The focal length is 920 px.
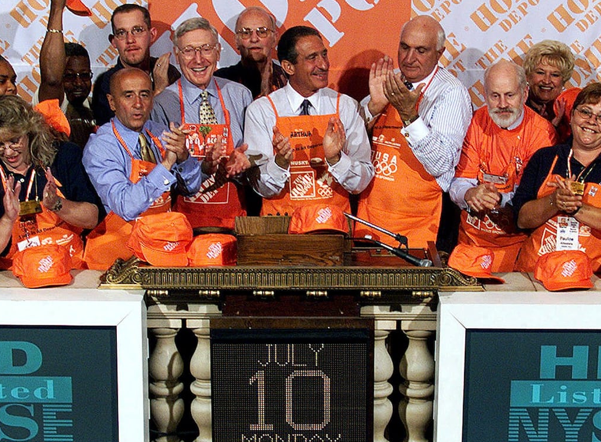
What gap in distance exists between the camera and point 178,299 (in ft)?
12.9

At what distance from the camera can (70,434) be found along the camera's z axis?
12.8ft

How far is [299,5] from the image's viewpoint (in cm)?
591

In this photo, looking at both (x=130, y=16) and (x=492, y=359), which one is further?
(x=130, y=16)

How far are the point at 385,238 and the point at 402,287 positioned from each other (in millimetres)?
852

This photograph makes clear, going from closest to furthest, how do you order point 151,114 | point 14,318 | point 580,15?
point 14,318, point 151,114, point 580,15

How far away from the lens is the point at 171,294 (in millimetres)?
3910

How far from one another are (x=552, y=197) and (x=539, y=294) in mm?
452

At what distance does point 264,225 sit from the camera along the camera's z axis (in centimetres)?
407

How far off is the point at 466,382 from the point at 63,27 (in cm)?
358

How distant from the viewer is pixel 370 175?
15.8 feet

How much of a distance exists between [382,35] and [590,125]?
6.96ft

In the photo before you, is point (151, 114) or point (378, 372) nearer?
point (378, 372)

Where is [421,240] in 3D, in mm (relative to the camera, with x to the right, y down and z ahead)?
(647, 104, 4916)

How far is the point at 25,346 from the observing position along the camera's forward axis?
12.6 ft

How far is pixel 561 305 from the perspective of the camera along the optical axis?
3.76m

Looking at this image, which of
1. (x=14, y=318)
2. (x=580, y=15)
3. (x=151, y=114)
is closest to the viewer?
(x=14, y=318)

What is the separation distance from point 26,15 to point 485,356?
378 cm

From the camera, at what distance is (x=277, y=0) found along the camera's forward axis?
5904 millimetres

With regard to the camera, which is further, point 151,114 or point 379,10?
point 379,10

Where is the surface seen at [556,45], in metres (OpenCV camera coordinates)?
(1.46, -1.00, 5.21)

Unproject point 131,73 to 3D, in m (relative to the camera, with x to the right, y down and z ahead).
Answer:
(-0.80, -0.70, 4.34)

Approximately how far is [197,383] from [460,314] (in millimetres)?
1167
